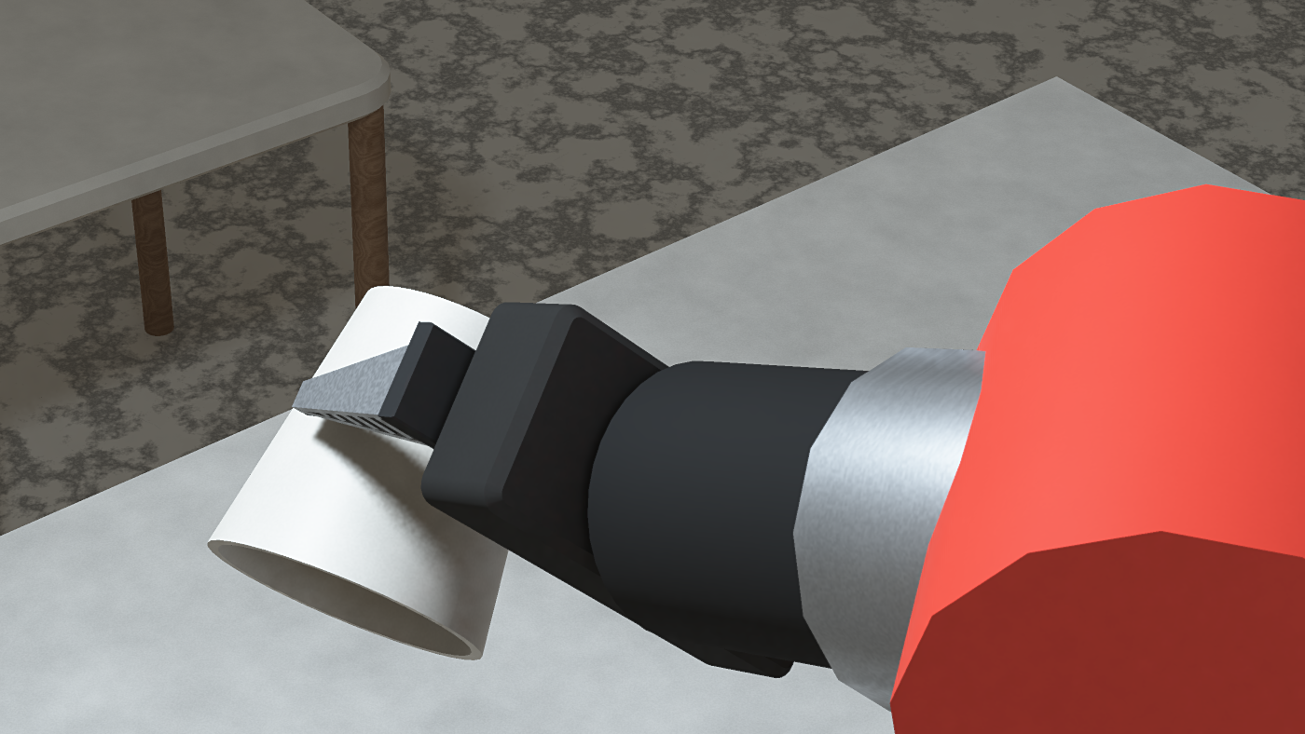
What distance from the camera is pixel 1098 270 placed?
1.574ft

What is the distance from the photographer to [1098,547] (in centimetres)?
41.0

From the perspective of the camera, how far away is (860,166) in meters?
1.435

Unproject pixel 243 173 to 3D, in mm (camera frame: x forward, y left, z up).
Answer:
(2661, 429, 203)

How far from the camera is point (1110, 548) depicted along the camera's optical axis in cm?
41.0

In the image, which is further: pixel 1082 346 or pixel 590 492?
pixel 590 492

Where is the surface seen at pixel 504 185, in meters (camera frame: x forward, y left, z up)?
(2.660, 0.155, 0.190)

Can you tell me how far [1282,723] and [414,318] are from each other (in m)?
0.293

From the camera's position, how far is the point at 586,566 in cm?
56.9

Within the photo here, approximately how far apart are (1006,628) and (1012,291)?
0.099 meters

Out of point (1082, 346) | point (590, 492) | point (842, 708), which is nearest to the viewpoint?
point (1082, 346)

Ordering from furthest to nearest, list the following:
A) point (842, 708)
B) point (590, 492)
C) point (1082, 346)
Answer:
point (842, 708) > point (590, 492) > point (1082, 346)

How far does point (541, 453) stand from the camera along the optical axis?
556mm

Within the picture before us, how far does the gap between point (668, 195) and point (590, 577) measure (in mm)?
2092

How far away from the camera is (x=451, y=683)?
3.561 feet

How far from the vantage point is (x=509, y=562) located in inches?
45.28

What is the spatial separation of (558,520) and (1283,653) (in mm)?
192

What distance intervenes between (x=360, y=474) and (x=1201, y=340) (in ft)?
0.831

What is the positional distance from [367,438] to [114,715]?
0.469 meters

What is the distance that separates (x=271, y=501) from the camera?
637 mm

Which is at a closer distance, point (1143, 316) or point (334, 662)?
point (1143, 316)

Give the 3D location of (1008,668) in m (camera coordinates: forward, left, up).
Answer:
(0.430, -0.060, -0.051)
